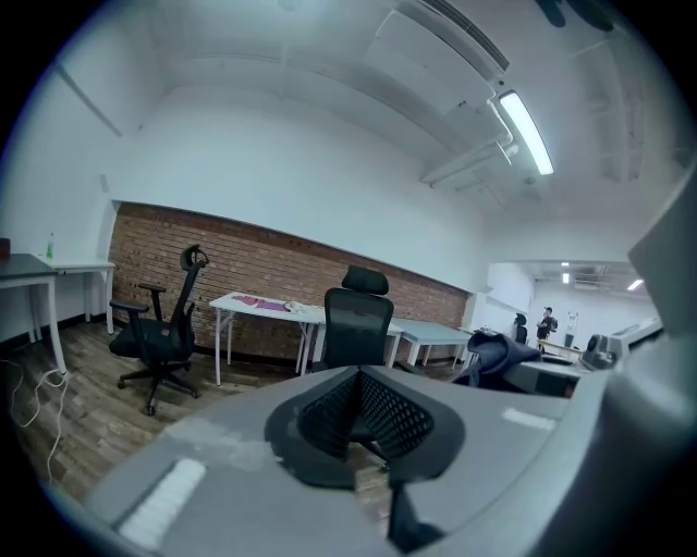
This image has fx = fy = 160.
<question>In terms of distance to the camera, which is greater: the point at (220, 214) or the point at (493, 255)?</question>
<answer>The point at (493, 255).</answer>
<question>The point at (266, 255) is how far from the camera in meters?</question>
<answer>1.48 m.</answer>
<question>Taking 0.78 m as the threshold, is the point at (388, 184) beyond it from the camera?</question>
<answer>Yep.</answer>
<question>How much is the distance from the point at (388, 184) to the point at (435, 153) in meters?</question>
<answer>0.86 m.</answer>
<question>Report the depth value at the point at (279, 295). [meters]</question>
<answer>1.57 m.</answer>
<question>The point at (353, 168) — depth in meters?</question>
<answer>1.58 m.</answer>
